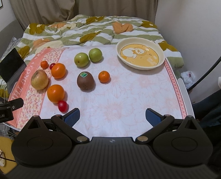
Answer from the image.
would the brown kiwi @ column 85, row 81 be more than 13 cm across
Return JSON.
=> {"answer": false}
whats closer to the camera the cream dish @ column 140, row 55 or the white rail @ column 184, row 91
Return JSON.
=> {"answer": "white rail"}
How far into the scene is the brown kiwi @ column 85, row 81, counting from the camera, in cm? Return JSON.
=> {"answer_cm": 29.5}
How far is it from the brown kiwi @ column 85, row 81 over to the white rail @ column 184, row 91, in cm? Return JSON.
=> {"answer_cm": 31.4}
